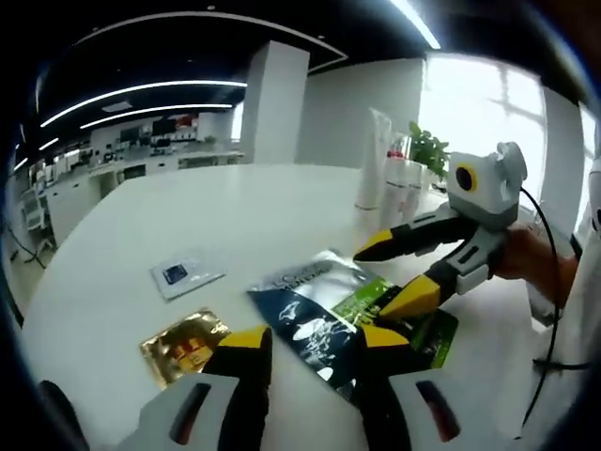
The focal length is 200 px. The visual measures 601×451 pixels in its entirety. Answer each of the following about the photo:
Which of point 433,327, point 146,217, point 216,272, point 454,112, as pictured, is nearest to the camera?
point 433,327

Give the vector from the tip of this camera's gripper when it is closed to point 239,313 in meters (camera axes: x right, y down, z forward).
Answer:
(-0.048, 0.005, 0.007)

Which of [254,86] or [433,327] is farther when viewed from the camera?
[254,86]

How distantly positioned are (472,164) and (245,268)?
0.23 m

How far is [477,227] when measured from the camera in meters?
0.14

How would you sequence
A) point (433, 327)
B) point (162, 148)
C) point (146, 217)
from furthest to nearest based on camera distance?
point (162, 148) > point (146, 217) > point (433, 327)

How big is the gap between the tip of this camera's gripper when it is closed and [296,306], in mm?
18

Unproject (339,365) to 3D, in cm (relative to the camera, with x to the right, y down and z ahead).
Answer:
(1.8, 7.6, 10.0)

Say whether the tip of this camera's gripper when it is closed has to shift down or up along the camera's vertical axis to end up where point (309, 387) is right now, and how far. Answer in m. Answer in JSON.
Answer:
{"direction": "down", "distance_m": 0.032}

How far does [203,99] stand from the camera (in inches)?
137.81

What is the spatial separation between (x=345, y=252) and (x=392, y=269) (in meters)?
0.06

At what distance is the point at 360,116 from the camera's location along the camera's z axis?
2490 millimetres

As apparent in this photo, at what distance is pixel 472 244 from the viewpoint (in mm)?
126

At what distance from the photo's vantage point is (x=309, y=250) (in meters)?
0.22

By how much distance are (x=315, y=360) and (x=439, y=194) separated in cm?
126.2

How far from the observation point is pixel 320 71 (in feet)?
9.03

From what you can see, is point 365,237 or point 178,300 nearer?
point 178,300

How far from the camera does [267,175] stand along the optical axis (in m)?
0.67

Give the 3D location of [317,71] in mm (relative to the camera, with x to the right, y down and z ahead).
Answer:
(149, -3103, 2790)

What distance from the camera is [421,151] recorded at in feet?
2.76

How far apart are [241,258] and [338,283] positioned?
9.9cm

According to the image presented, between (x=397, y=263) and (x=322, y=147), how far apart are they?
3.33 meters

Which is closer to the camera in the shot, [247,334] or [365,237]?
[247,334]

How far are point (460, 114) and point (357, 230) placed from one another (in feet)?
8.39

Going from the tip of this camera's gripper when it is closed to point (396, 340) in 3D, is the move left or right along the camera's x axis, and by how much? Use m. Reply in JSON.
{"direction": "right", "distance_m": 0.049}

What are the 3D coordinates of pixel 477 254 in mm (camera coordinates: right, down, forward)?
(134, 13, 118)

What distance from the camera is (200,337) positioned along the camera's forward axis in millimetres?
105
